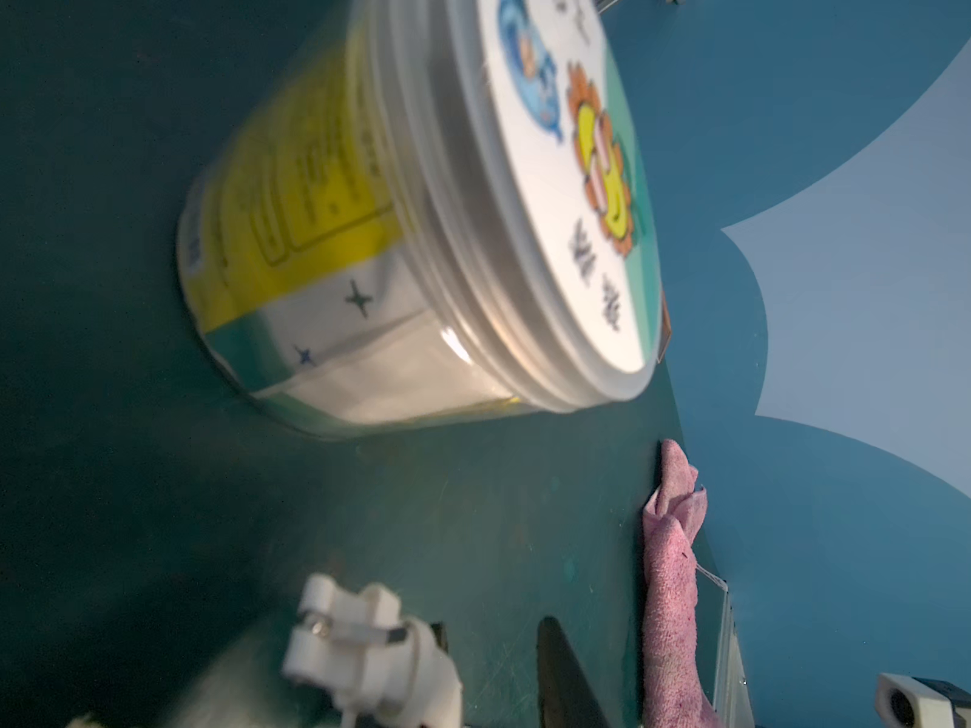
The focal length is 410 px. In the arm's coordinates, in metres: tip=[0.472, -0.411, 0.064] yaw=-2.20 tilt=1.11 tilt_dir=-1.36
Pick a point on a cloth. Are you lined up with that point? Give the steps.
Cloth: pixel (677, 496)
Where the gripper would land if lowered straight down: (363, 602)
Offset right in the image ≈ 0.344 m
Offset up in the image ≈ 0.037 m
Image right, in the arm's axes = (cos(yaw), sin(yaw)) = (cos(-2.20), sin(-2.20)) = (-0.589, -0.808)
Image up, in the arm's axes = (-sin(yaw), cos(yaw)) = (0.808, -0.589)
Move = offset right × image right + offset up × image up = 0.344 × (-0.589, -0.808) + 0.037 × (0.808, -0.589) = (-0.173, -0.300) m
Target = tip + move = (0.472, -0.411) + (-0.173, -0.300) = (0.299, -0.711) m
Length of the move = √((-0.173)² + (-0.300)²) = 0.346 m
Lined up (within 0.02 m)? 0.346 ≥ 0.02, so no
